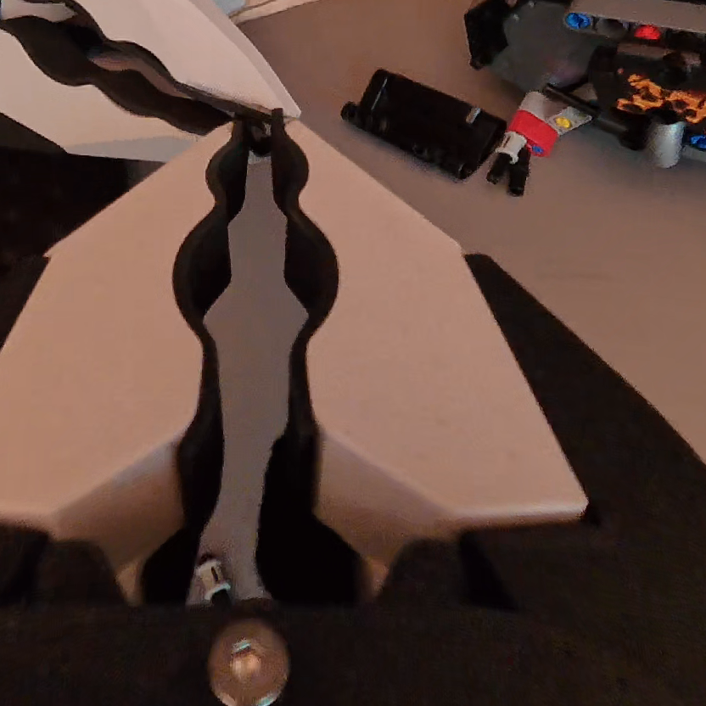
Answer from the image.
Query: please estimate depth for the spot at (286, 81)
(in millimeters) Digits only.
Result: 272
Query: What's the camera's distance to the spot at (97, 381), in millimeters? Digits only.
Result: 75
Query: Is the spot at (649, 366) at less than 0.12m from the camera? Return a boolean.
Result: False
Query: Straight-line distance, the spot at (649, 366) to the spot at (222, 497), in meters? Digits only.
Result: 0.125
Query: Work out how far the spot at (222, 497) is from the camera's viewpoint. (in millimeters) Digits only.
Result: 219
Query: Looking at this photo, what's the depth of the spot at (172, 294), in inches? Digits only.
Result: 3.4
